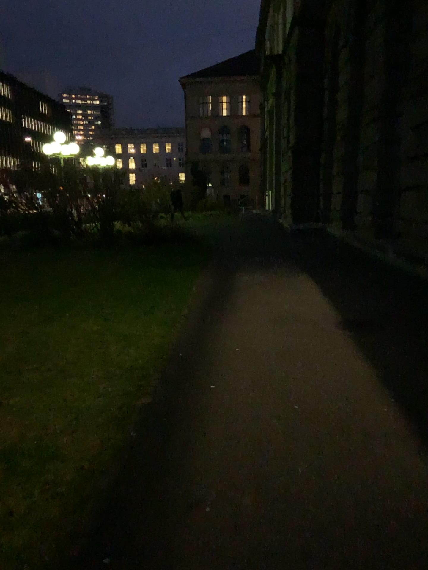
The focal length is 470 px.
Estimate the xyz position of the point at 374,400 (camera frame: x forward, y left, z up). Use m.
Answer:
(3.21, -1.10, -0.83)

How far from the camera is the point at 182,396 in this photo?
3.41 meters

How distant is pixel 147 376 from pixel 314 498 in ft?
6.00

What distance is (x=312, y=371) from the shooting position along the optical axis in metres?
3.75

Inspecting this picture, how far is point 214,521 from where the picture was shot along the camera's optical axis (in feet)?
7.03

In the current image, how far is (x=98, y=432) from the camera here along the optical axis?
2926mm

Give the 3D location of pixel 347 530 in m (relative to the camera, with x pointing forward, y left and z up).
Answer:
(2.06, -0.59, -1.10)

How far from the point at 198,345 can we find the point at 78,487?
2165 mm

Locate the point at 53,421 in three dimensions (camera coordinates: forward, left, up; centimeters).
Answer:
(304, 103, -92)

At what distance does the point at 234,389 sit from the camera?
11.5 feet

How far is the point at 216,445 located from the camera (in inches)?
108

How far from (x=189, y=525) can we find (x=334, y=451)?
95 centimetres

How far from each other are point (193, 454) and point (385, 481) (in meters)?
1.02

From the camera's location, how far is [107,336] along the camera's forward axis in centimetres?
465

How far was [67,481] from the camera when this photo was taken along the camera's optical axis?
2.44 meters

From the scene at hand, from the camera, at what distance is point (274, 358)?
13.3 feet
